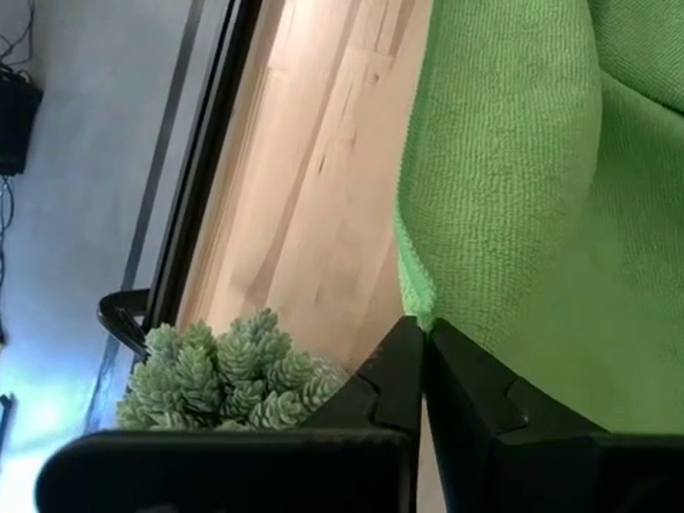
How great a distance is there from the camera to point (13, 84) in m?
2.282

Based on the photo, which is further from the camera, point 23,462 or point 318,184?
point 23,462

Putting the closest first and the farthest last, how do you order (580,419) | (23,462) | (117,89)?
(580,419) → (117,89) → (23,462)

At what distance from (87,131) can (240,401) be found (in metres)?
2.216

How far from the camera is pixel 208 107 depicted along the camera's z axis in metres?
0.396

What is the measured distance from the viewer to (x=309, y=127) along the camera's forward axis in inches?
13.95

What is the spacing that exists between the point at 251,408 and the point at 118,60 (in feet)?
6.963

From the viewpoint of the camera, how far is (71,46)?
2.179 m

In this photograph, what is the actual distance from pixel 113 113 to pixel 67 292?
0.836 m

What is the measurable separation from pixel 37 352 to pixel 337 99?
2.556 meters

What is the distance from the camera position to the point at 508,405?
0.063m

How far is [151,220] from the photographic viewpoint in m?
1.854

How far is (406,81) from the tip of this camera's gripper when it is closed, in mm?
241

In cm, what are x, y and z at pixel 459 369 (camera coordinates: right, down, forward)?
(2.0, 1.9, 7.6)

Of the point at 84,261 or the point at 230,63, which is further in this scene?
the point at 84,261

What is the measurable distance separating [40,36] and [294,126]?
2.583 meters

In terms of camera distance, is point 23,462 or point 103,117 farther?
point 23,462

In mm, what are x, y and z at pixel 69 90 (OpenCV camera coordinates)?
(-1217, -745, 2195)

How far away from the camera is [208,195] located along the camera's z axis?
41.8 centimetres

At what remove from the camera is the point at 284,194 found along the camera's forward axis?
37.0cm

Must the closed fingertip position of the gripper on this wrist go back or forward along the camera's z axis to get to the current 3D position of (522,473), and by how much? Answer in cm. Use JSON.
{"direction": "back", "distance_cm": 5.8}

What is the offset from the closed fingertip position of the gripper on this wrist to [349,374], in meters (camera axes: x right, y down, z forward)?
(-0.015, 0.065, 0.225)

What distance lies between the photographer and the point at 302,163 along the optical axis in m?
0.358

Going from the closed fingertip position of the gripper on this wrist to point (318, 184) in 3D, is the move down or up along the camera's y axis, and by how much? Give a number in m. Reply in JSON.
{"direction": "up", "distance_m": 0.074}

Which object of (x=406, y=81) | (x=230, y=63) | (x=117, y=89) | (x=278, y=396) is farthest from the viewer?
(x=117, y=89)

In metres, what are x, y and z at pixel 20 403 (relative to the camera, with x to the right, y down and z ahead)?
(-1.597, 0.739, 2.451)

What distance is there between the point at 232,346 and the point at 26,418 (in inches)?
107.53
